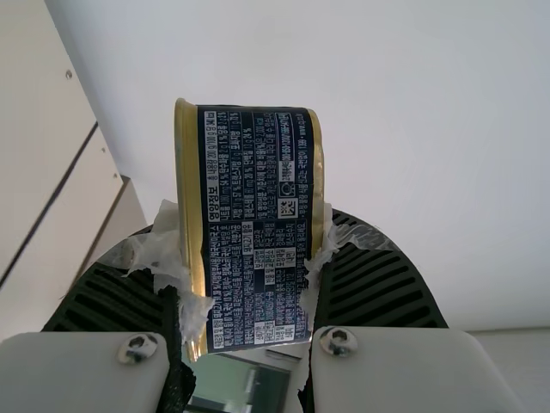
| straight-line distance the spot at pixel [104, 21] to the spot at pixel [452, 193] (m) | 0.76 |
| point-to-point distance the spot at pixel [126, 88]–the spot at pixel [241, 394] (m) | 3.12 |
| true distance the spot at pixel [203, 38] to the spot at pixel [178, 82] (m) | 0.12 |
| which nearer the spot at pixel [126, 88] vs the spot at pixel [241, 394] | spot at pixel [126, 88] |
| extra depth of the spot at pixel [178, 82] over the spot at pixel [203, 38] (m) | 0.09 |
| sensor-to-spot at pixel [53, 95] distance (m) | 0.57 |
| the spot at pixel [452, 193] camera range (m) | 0.76 |
